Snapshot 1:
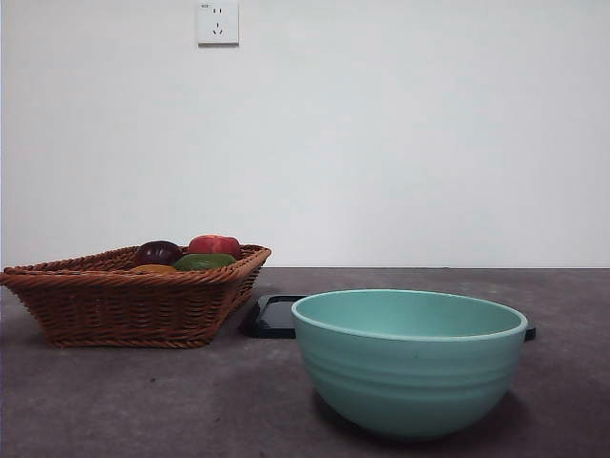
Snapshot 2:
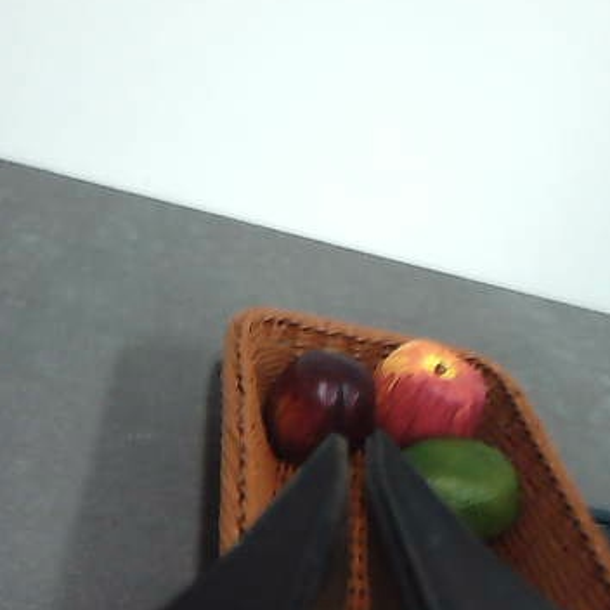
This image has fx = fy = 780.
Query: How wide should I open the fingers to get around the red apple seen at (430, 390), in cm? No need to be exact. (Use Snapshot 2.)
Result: I'd put it at 7 cm.
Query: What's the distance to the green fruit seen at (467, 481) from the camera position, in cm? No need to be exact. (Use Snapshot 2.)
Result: I'd estimate 41 cm.
